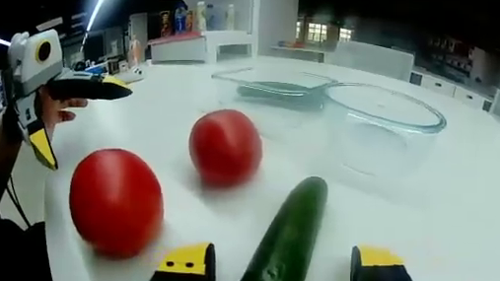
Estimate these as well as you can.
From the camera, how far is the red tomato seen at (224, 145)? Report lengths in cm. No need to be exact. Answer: 16
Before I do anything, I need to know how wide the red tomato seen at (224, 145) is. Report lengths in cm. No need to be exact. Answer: 6
